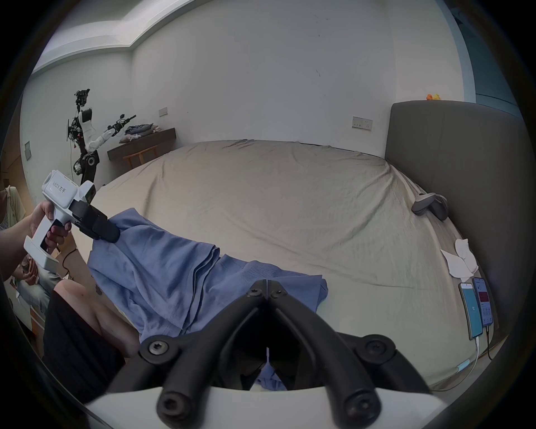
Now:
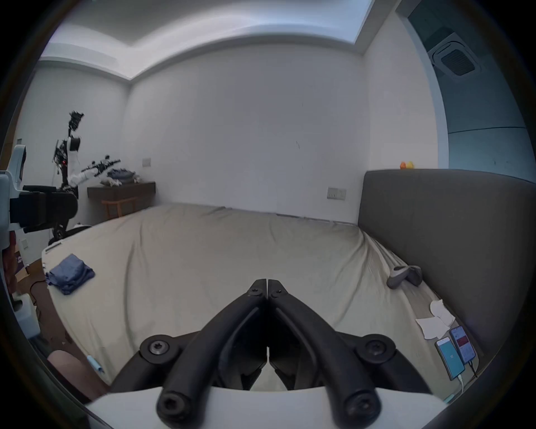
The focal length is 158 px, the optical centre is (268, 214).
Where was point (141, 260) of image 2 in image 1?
[163, 187]
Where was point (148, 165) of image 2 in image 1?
[166, 114]
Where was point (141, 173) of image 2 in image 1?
[159, 122]
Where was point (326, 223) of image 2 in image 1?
[351, 153]
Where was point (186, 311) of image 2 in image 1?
[201, 217]
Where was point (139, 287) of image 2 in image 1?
[159, 207]
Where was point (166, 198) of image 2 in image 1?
[188, 140]
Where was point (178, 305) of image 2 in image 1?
[194, 213]
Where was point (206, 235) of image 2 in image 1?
[227, 161]
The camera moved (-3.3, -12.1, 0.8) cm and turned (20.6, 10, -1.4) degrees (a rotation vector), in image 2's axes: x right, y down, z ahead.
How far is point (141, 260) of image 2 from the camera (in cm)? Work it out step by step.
Same point in image 1: (163, 187)
Lens distortion: too large to triangulate
Estimated depth ≈ 51.2 cm
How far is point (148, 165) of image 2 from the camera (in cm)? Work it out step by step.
Same point in image 1: (166, 114)
Lens distortion: too large to triangulate
Estimated depth ≈ 154.1 cm
